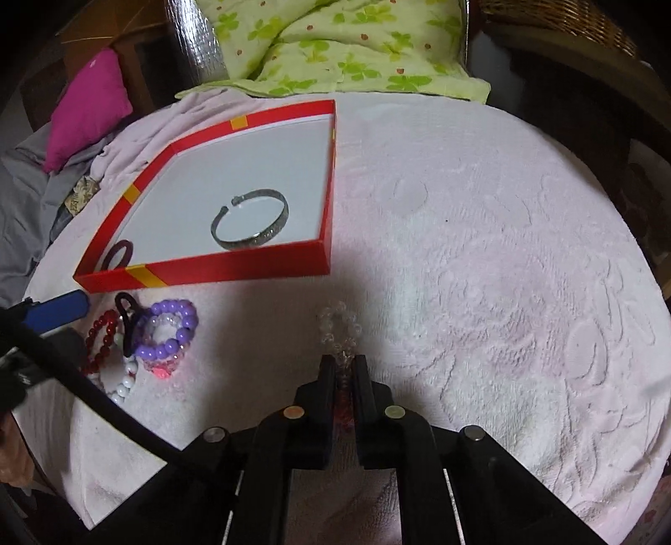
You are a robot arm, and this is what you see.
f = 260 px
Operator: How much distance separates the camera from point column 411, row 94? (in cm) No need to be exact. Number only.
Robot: 38
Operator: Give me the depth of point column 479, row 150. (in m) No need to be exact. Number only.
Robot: 0.24
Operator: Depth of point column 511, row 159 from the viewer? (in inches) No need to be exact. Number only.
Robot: 9
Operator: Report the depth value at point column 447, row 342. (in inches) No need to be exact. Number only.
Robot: 5
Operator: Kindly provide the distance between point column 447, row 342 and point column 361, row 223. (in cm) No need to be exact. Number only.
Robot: 10
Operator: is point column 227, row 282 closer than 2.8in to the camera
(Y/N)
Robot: N
